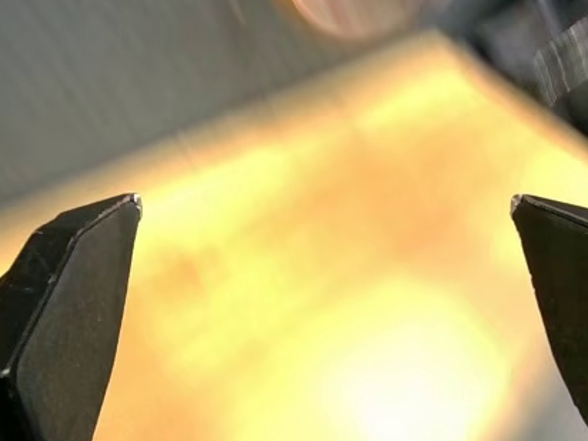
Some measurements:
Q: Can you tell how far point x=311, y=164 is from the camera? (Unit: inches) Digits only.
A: 17.6
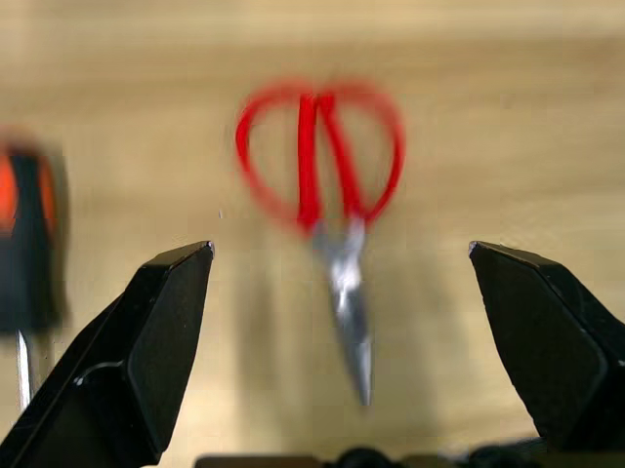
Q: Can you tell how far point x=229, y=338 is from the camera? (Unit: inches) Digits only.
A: 6.5
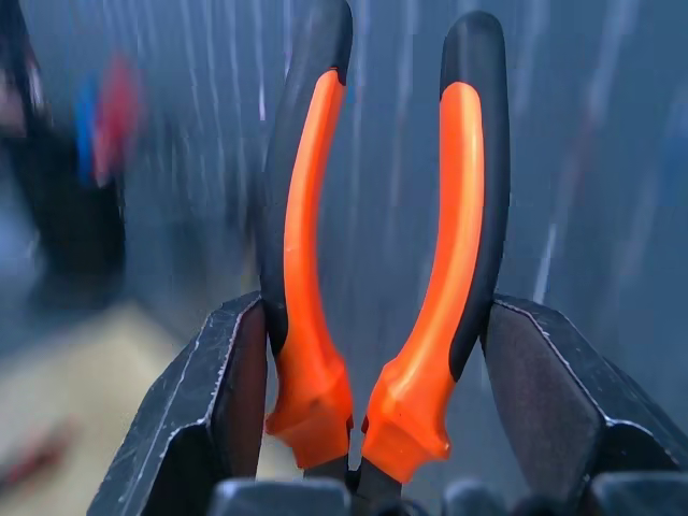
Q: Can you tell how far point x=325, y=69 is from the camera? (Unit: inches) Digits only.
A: 3.6
